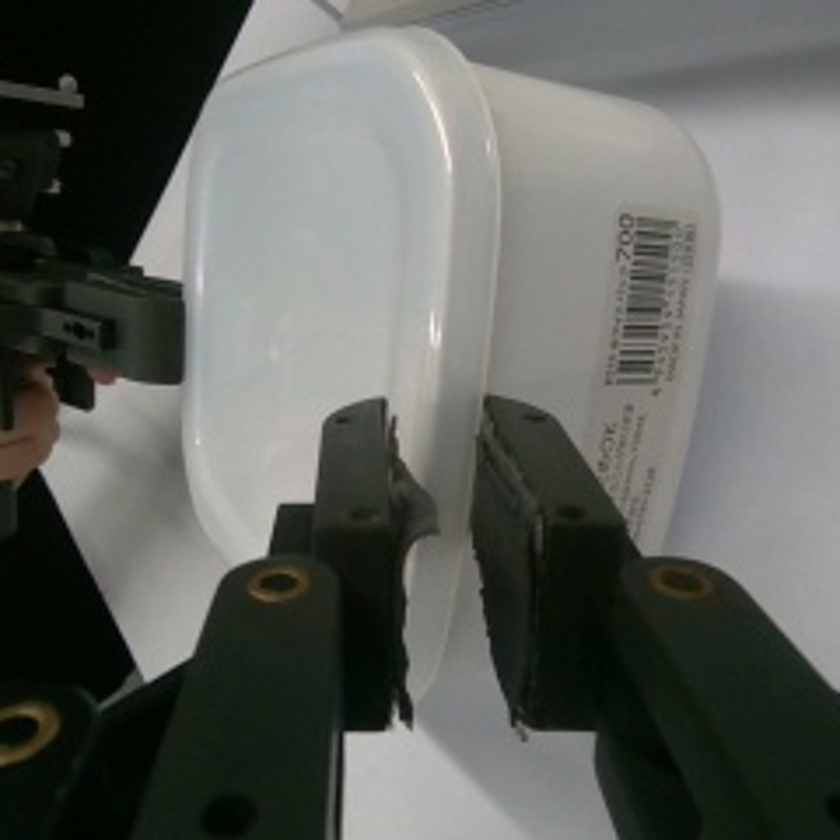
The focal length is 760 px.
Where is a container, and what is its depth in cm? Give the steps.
Position in the image: (449, 211)
Edge pixels: (429, 684), (461, 55)
Size in the image = √((461 − 429)² + (684 − 55)²) = 630 px
True size ≈ 8.7 cm
Depth = focal length × true size / size in the image = 760 × 8.7 / 630 = 10.5 cm
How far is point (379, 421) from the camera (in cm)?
9.9
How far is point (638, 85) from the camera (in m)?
0.208
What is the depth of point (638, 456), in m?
0.142
